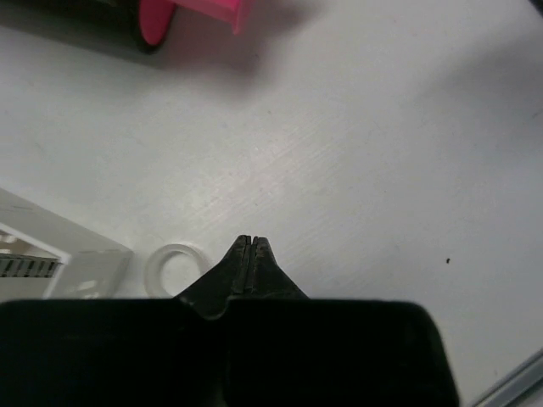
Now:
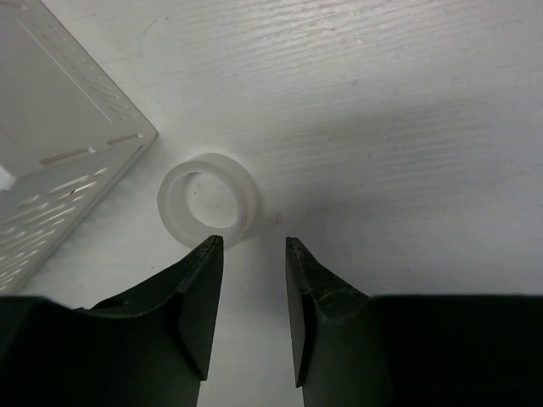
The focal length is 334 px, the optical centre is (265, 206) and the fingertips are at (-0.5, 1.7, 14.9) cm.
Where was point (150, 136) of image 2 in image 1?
[128, 251]
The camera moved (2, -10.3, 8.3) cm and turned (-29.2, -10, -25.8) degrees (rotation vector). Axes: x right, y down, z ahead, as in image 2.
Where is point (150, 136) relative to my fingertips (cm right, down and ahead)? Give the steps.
In image 1: (128, 251)
Lens distortion: small
Without the rotation = (128, 251) rotated by (29.2, 10, 25.8) degrees = (214, 25)
Parallax in y = 25 − 136 = -111 px
Pixels from centre = 25 − 206 = -181 px
Depth = (focal length × move down − pixels from centre × move ahead) ÷ parallax = (334 × (-10.3) − (-181) × 8.3) ÷ (-111) = (-3440.2 − (-1502.3)) ÷ (-111) = -1937.9 ÷ (-111) = 17.5 cm
Right of the camera = (x − centre x) × depth ÷ focal length = (150 − 265) × 17.5 ÷ 334 = -6.0 cm
Down from the camera = (y − centre y) × depth ÷ focal length = (136 − 206) × 17.5 ÷ 334 = -3.7 cm
Offset = (right, down, depth) − fingertips = (-6.0, -3.7, 17.5) − (-0.5, 1.7, 14.9) = (-5.5, -5.4, 2.6) cm
Between the fingers? no
